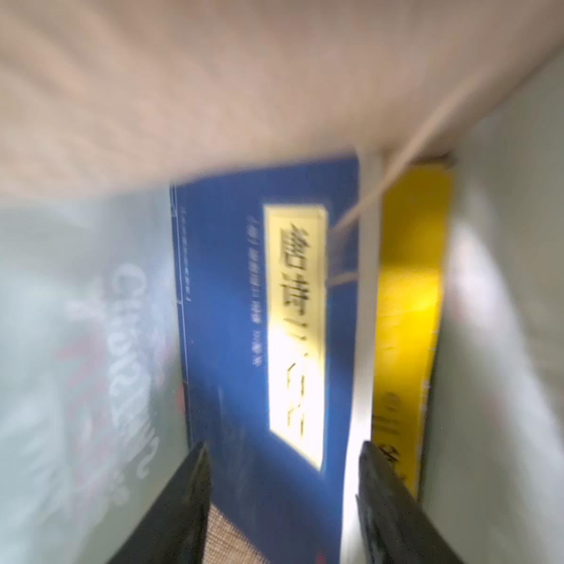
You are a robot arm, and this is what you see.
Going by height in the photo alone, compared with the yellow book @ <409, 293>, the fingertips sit lower.
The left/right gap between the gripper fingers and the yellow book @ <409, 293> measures 5.9 centimetres to the right.
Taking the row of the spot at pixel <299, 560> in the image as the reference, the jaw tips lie above it.
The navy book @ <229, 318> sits 7.3 centimetres from the gripper's fingertips.
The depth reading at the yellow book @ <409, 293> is 15.0 centimetres.
